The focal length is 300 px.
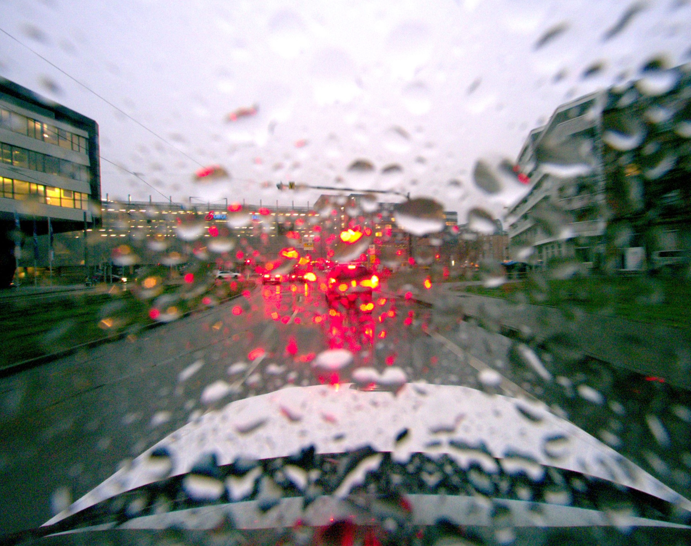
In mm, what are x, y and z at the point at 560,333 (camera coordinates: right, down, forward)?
(4301, 1195, 5678)

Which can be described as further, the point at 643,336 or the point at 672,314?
the point at 672,314

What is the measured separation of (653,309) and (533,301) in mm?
3163

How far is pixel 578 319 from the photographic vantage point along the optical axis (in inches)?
271

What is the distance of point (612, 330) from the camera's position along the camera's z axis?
18.1 ft

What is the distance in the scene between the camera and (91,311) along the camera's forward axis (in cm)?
1260

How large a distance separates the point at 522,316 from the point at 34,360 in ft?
33.1

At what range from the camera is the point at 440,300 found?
1271 cm

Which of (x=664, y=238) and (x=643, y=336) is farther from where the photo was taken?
(x=664, y=238)

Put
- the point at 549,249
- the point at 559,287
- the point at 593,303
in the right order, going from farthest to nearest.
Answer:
1. the point at 549,249
2. the point at 559,287
3. the point at 593,303

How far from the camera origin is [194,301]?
1520cm

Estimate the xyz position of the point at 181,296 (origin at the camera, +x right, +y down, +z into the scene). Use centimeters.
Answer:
(-952, 137, 1866)

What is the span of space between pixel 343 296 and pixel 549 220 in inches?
1494

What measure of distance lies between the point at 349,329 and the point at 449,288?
8406 mm

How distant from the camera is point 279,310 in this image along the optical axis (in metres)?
11.5

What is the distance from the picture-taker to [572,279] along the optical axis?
62.8ft

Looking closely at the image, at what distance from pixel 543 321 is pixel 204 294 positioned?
59.8ft

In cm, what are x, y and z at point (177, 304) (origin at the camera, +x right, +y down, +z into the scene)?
(-734, 136, 1403)

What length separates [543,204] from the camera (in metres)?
40.1

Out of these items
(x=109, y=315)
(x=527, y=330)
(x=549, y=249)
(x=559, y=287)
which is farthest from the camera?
(x=549, y=249)

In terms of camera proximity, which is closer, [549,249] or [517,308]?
[517,308]

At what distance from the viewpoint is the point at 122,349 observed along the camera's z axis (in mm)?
6367

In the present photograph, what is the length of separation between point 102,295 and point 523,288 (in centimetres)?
2658
